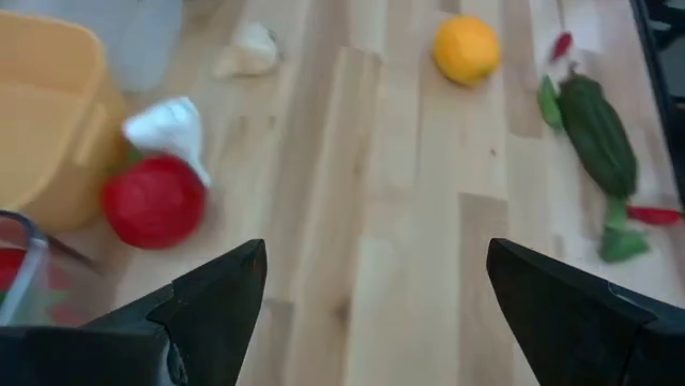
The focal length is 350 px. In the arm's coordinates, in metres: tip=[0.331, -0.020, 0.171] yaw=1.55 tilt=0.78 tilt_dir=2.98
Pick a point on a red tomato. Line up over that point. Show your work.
Red tomato: at (155, 194)
Where the gripper would land: (327, 313)
Error right in the picture: about -0.119 m
Error up in the picture: about 0.065 m
Picture right, in the arm's axes = (cos(yaw), sin(yaw)) = (cos(1.55), sin(1.55)) = (0.021, 1.000)
Picture up, in the arm's axes = (-sin(yaw), cos(yaw)) = (-1.000, 0.021)
Move = error right * picture right + error up * picture up = -0.119 * (0.021, 1.000) + 0.065 * (-1.000, 0.021) = (-0.067, -0.118) m
New position = tip + move = (0.331, -0.020) + (-0.067, -0.118) = (0.264, -0.138) m
Length of the move = sqrt((-0.067)^2 + (-0.118)^2) = 0.136 m
Lined up before moving (within 0.02 m)? 0.136 >= 0.02, so no
